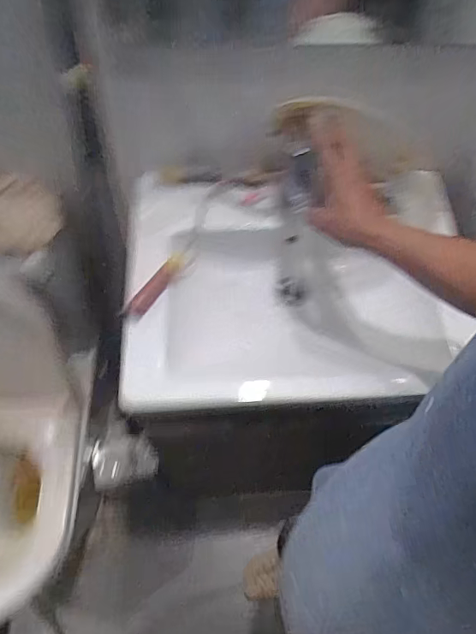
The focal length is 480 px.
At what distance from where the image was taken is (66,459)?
1252mm

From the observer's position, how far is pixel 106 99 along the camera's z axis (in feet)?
2.472

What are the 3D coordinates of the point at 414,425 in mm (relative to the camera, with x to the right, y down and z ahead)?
(122, 75, 322)

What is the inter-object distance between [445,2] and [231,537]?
53.35 inches

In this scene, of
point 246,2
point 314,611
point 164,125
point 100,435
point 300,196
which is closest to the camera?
point 314,611

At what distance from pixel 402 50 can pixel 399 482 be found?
698mm

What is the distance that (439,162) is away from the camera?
81.7 centimetres

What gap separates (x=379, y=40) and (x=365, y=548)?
2.252 feet

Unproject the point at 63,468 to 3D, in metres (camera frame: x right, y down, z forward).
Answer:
(-0.453, 0.396, 1.260)

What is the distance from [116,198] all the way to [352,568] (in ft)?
2.263

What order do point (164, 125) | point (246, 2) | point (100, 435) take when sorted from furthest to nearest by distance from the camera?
point (100, 435) > point (164, 125) > point (246, 2)

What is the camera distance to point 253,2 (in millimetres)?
650

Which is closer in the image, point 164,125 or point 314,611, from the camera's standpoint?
point 314,611

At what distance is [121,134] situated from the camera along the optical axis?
0.850 m

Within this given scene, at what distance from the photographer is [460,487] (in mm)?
263

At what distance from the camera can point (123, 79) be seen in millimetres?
710

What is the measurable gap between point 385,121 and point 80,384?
0.886 meters

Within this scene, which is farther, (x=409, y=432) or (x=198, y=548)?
(x=198, y=548)

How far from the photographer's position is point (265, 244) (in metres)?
0.853

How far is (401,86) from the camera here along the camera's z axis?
2.507 feet

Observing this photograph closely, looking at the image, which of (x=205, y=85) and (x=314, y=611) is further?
(x=205, y=85)

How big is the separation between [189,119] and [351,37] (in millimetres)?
318

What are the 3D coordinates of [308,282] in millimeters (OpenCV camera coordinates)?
(131, -63, 877)
